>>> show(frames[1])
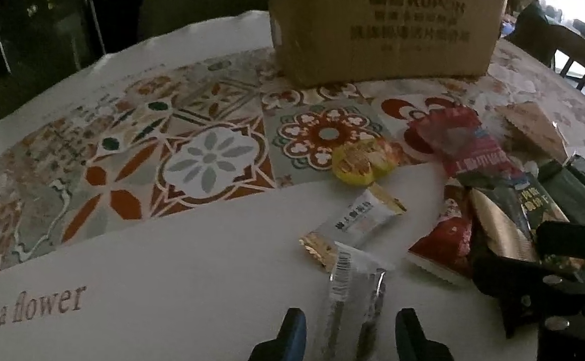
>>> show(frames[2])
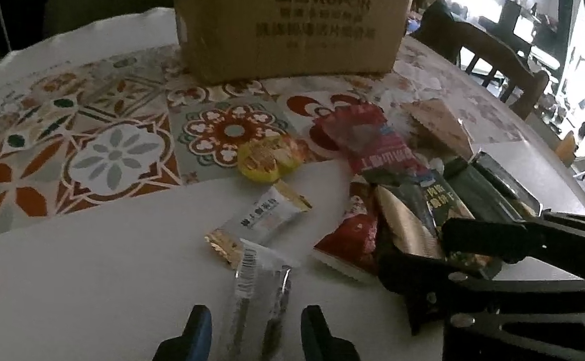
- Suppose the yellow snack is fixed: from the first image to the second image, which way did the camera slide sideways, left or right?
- Right
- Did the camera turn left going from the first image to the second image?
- No
